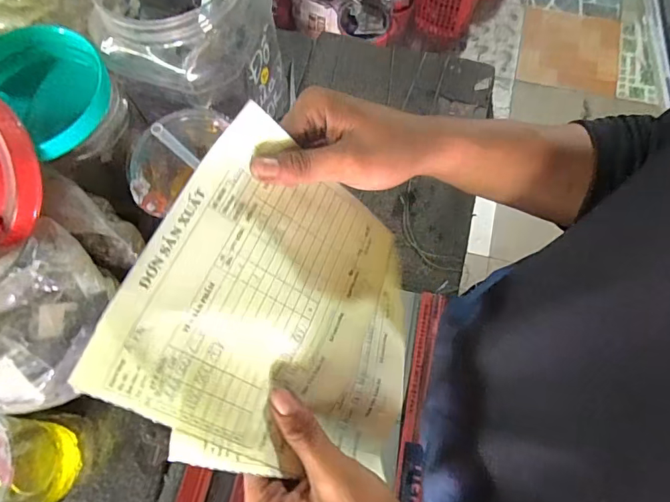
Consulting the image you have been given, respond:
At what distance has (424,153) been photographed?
33.6cm

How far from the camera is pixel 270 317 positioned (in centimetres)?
30.5

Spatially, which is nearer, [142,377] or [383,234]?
[142,377]

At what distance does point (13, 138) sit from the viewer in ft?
1.247

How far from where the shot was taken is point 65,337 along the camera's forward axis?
0.405m

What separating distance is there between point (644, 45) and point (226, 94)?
7.320 feet

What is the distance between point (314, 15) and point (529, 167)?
173.1cm

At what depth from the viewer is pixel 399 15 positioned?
1.848 meters

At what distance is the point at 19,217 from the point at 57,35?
0.188 m

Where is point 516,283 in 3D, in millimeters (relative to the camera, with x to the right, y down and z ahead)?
(127, 23, 325)

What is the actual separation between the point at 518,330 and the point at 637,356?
0.078 metres

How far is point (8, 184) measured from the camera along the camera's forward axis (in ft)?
1.266

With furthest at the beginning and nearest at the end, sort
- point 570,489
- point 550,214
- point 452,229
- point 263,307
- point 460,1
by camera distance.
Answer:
point 460,1, point 452,229, point 550,214, point 263,307, point 570,489

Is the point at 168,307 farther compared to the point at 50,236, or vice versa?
the point at 50,236

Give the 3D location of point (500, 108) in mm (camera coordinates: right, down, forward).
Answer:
(688, -593, 1932)

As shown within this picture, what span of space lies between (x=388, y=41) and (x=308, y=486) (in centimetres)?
182.1

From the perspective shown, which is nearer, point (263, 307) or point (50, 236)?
point (263, 307)

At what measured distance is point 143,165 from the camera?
1.468ft

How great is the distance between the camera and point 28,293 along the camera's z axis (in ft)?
1.282

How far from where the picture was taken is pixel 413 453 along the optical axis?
0.458m

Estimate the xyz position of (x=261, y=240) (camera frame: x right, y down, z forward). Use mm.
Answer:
(-49, -7, 311)

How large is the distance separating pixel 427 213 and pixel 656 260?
1.140 feet

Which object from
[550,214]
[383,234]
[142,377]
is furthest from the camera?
[550,214]
